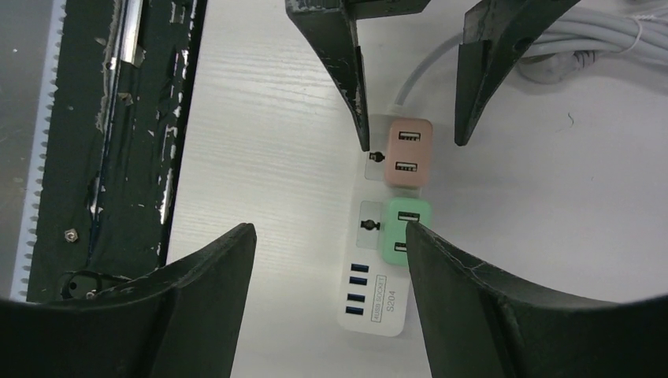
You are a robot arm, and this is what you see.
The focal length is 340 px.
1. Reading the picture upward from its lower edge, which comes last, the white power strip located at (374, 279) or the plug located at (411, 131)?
The plug
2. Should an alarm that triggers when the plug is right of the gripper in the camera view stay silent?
No
